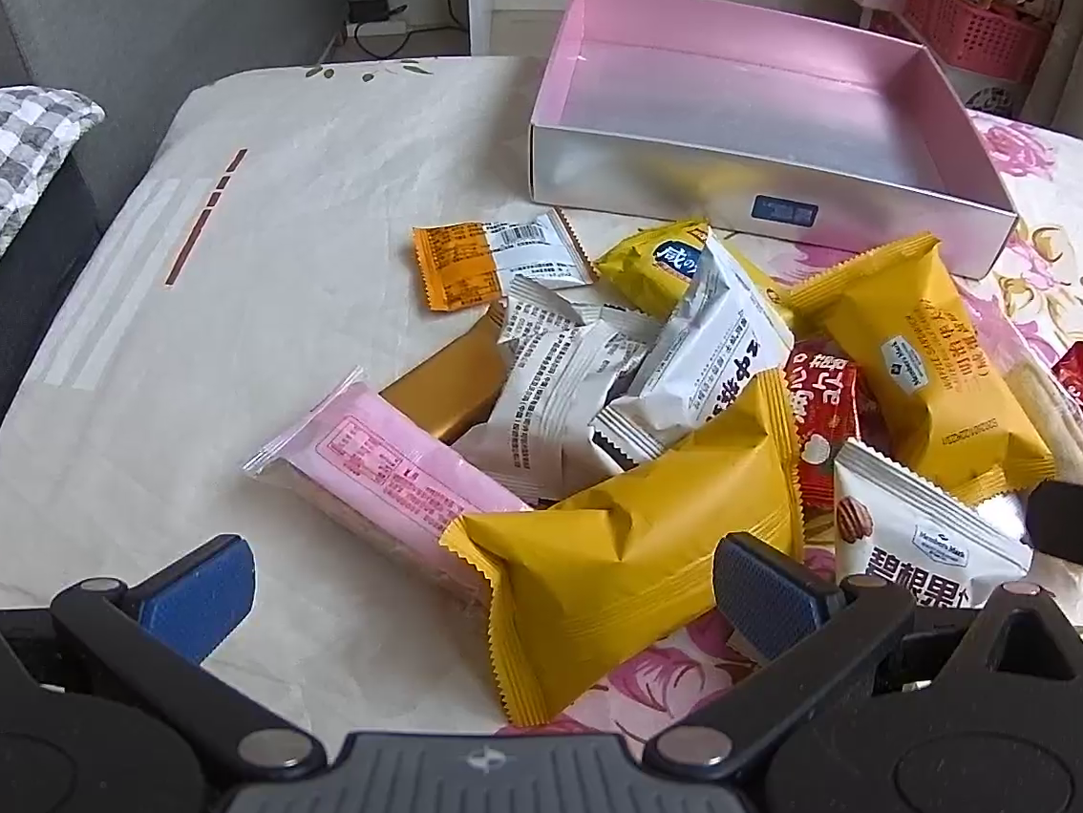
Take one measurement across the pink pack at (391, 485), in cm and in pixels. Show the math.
True span ≈ 3.9 cm
Edge pixels: (363, 534), (424, 431)
Apparent span = √((424 − 363)² + (534 − 431)²) = 120 px
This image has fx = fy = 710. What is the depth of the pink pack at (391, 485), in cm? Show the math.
Distance from the camera = focal length × true span ÷ apparent span = 710 × 3.9 ÷ 120 = 23.1 cm
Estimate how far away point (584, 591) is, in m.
0.181
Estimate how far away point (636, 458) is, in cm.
22.2
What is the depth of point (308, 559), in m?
0.236
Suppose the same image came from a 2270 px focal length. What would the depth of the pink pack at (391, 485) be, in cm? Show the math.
Distance from the camera = focal length × true span ÷ apparent span = 2270 × 3.9 ÷ 120 = 73.8 cm
